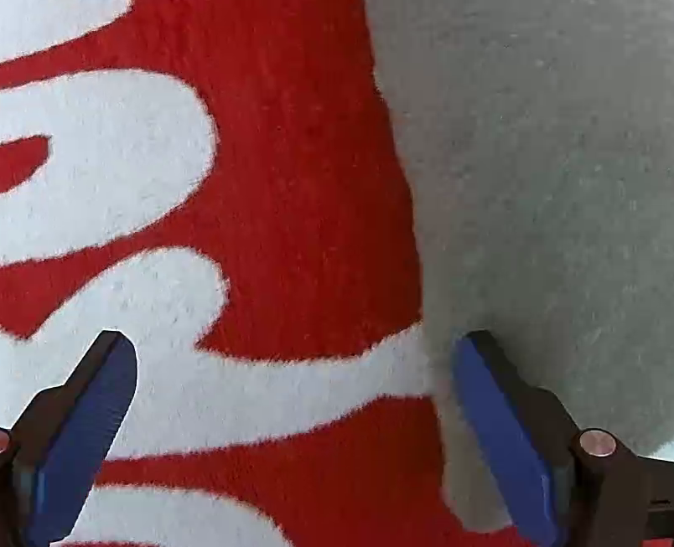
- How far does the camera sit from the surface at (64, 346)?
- 14.4 cm
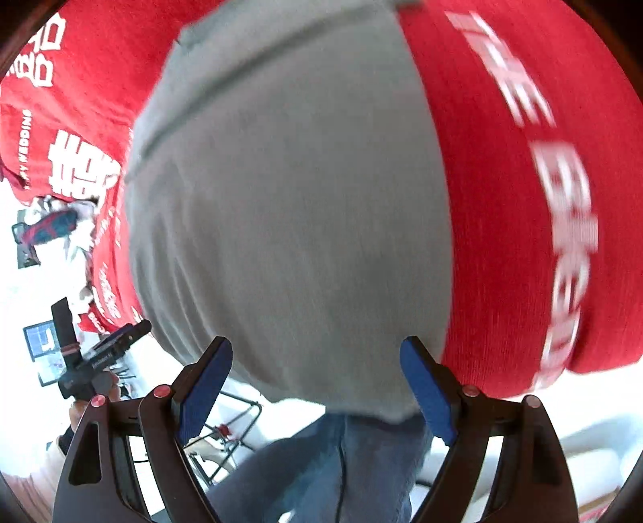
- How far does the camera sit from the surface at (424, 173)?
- 11.1 cm
